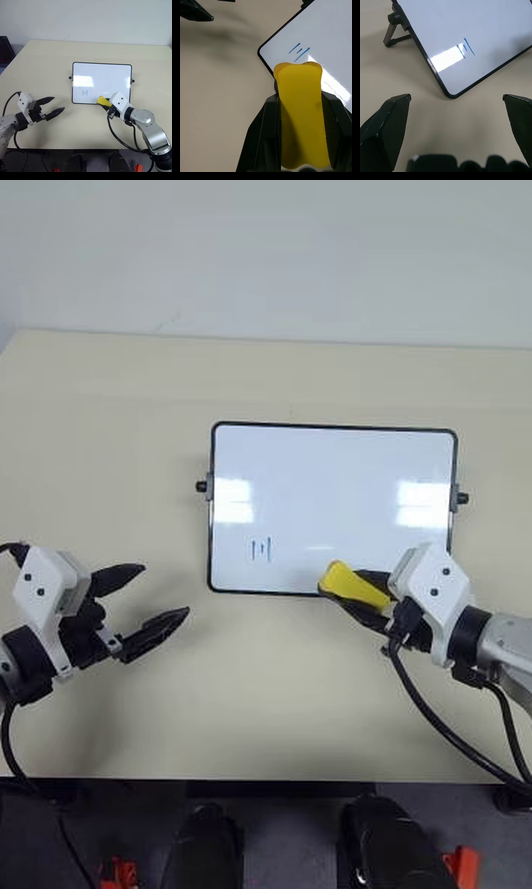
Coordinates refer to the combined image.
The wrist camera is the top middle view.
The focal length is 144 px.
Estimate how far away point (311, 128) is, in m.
0.09
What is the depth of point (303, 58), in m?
0.20
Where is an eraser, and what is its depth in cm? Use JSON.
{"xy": [301, 114], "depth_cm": 8.7}
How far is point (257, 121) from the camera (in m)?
0.07
